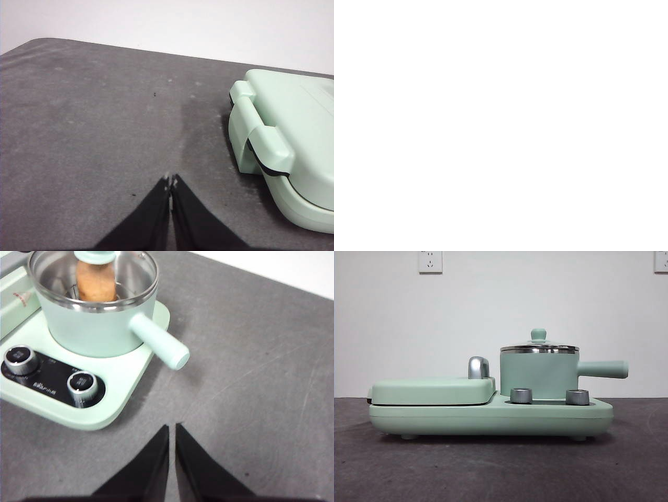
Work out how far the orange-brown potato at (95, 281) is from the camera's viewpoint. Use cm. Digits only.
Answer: 29.8
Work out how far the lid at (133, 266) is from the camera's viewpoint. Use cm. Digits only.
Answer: 33.2
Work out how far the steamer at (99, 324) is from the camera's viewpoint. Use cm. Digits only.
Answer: 28.2
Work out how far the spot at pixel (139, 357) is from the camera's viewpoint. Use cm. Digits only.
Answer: 34.1
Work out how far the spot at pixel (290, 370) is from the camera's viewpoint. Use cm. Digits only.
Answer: 45.4
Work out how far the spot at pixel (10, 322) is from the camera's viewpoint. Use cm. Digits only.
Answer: 32.1
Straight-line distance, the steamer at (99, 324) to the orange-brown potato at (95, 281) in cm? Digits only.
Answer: 6.0
